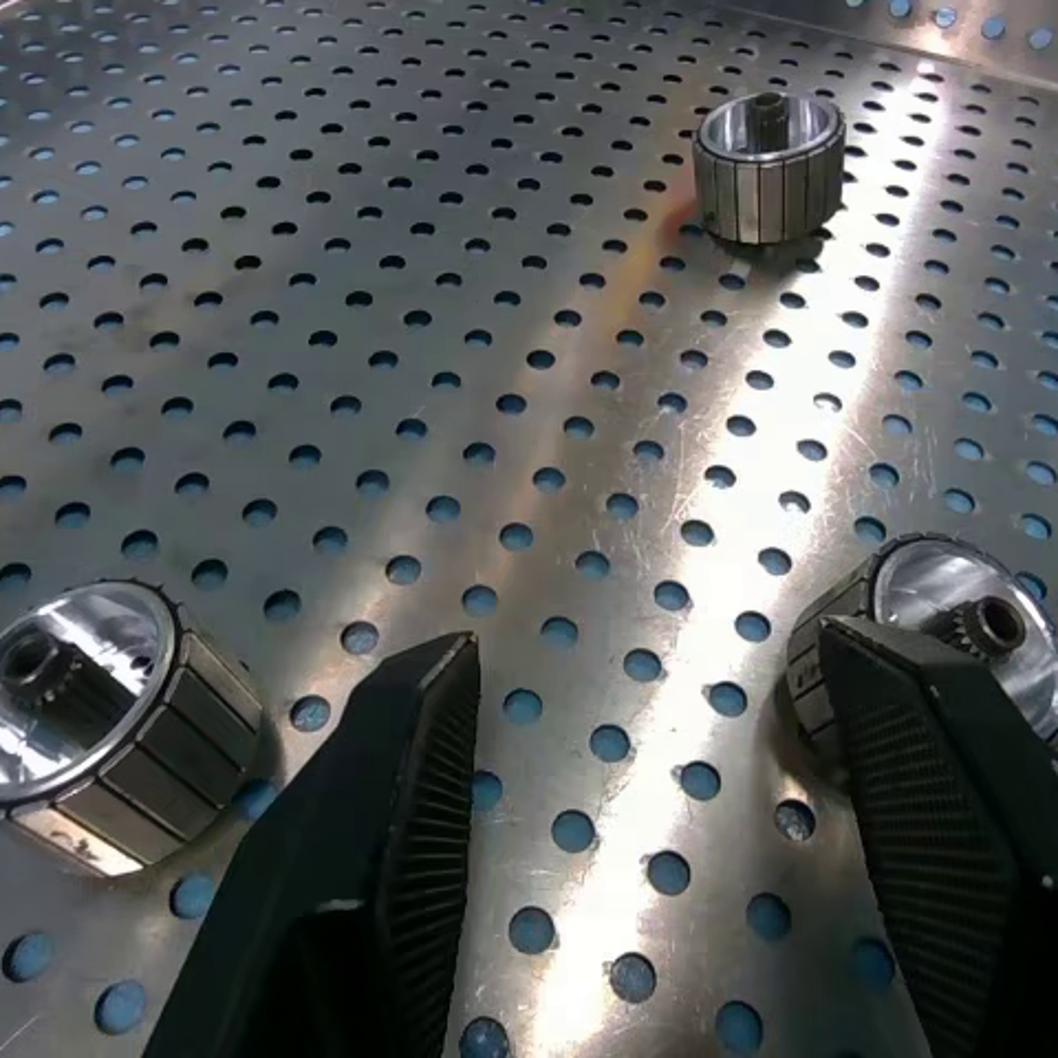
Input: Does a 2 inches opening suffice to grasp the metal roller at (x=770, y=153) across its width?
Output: Yes.
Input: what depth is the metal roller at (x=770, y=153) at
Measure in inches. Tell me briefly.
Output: Around 8.0 inches.
